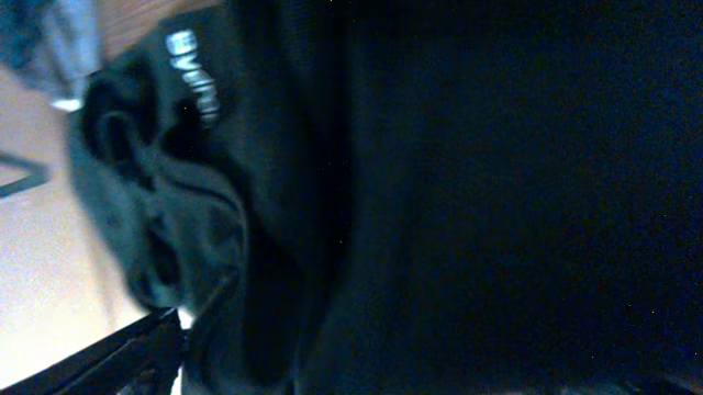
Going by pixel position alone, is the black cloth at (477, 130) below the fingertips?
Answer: No.
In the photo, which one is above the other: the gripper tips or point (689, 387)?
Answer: In the photo, the gripper tips are above point (689, 387).
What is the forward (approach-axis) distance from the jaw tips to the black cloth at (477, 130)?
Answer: Roughly 36 millimeters ahead of the tips.
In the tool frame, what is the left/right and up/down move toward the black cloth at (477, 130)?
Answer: Aligning the claw with the black cloth at (477, 130) in the gripper's frame takes 39 millimeters to the right and 45 millimeters up.
